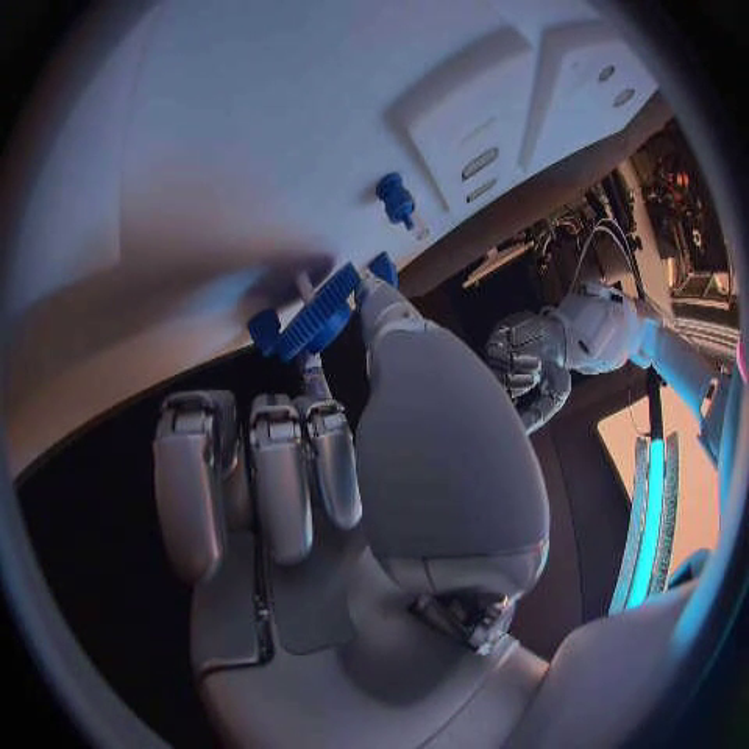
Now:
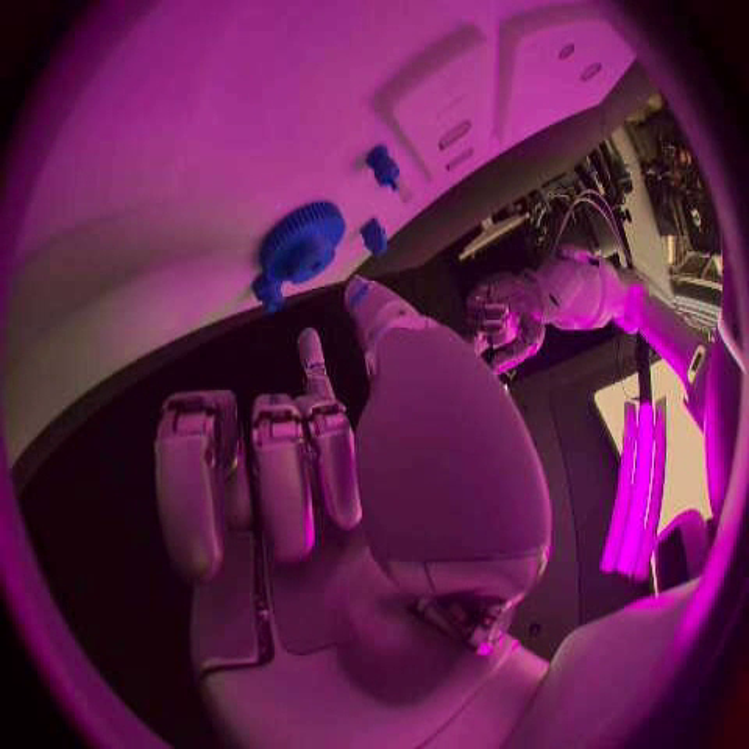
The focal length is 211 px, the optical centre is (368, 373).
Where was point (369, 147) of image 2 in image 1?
[381, 175]
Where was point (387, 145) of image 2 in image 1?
[402, 174]
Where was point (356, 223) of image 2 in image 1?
[364, 258]
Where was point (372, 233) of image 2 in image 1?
[381, 267]
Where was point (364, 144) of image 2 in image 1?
[376, 171]
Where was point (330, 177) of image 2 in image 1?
[335, 209]
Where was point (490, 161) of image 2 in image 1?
[507, 192]
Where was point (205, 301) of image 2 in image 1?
[193, 343]
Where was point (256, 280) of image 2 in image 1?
[251, 319]
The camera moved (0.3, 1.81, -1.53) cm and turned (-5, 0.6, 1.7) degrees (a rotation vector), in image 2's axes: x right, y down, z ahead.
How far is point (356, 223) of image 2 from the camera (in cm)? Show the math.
Same point in image 1: (364, 258)
Lens distortion: too large to triangulate
Depth ≈ 16.2 cm
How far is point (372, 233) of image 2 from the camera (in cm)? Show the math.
Same point in image 1: (381, 267)
Lens distortion: too large to triangulate
Depth ≈ 16.7 cm
